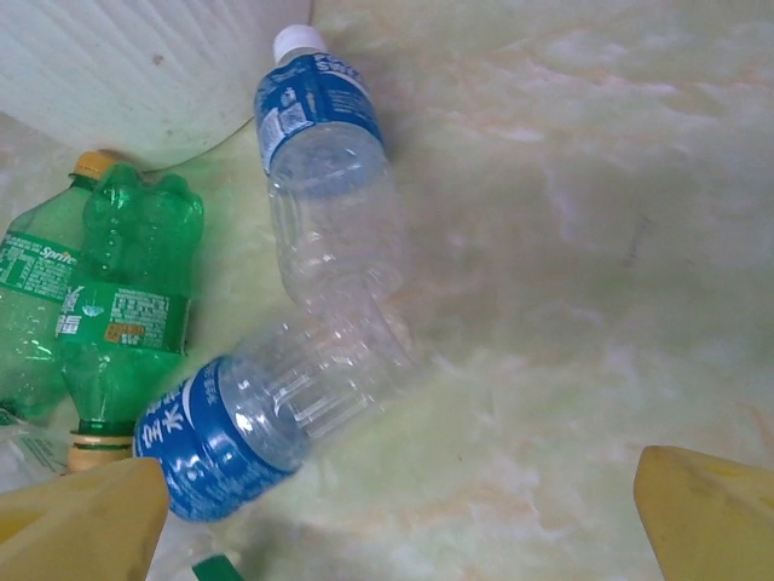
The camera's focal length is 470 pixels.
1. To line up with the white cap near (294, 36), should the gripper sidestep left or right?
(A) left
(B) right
(A)
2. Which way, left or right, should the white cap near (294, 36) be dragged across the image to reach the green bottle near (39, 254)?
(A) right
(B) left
(B)
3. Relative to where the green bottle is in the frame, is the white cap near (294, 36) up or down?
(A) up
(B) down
(A)
